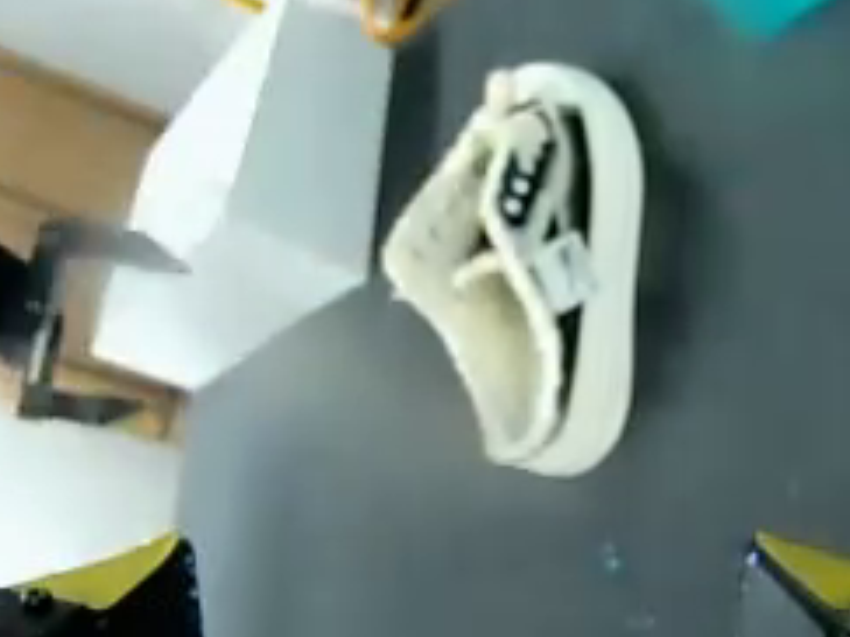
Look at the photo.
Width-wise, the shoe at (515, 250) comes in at 14.1 cm.
